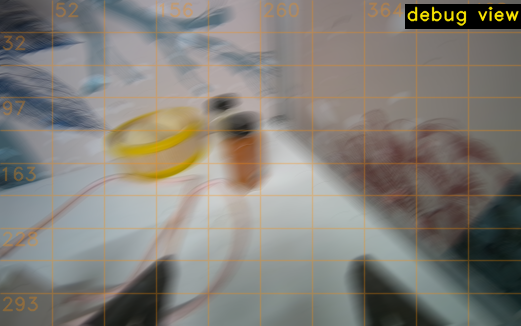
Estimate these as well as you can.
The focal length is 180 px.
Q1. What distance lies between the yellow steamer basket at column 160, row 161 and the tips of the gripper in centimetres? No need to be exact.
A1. about 29 cm

